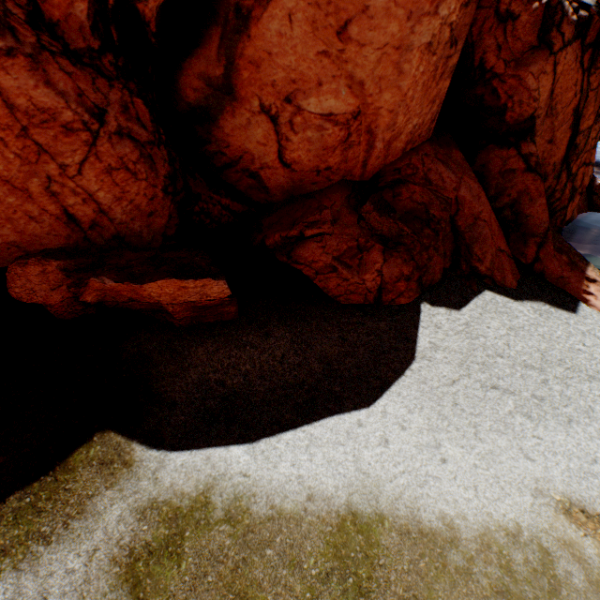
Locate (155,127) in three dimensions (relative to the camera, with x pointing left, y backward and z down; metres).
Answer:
(5.36, -11.11, -6.37)

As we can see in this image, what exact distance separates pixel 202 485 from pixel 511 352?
1108 centimetres

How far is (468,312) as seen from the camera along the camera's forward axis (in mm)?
11844

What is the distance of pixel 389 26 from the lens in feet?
37.4

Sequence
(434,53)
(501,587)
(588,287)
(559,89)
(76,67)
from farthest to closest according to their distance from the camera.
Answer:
1. (559,89)
2. (588,287)
3. (434,53)
4. (76,67)
5. (501,587)

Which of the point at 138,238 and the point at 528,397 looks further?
the point at 138,238

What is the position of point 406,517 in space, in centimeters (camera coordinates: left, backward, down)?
(-236, -665, 483)

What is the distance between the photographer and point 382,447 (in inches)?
308

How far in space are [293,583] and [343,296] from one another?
790cm

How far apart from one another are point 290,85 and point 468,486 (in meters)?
14.7

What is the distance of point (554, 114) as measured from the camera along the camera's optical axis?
17625 mm

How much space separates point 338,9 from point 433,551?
16611 mm

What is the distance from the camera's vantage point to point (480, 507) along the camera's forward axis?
700 centimetres

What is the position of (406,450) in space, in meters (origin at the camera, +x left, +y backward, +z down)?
(-2.79, -7.86, 3.94)

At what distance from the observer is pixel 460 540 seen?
6438 mm

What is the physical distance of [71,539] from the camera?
19.7ft

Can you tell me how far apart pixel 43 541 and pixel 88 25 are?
14.2 metres

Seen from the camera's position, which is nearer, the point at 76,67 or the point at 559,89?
the point at 76,67

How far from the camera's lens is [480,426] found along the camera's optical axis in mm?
8766

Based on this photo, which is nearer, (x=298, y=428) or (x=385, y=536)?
(x=385, y=536)

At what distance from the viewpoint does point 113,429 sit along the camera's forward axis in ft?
23.2

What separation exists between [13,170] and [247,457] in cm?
1117

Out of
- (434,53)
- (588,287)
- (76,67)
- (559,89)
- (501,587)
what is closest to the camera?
(501,587)
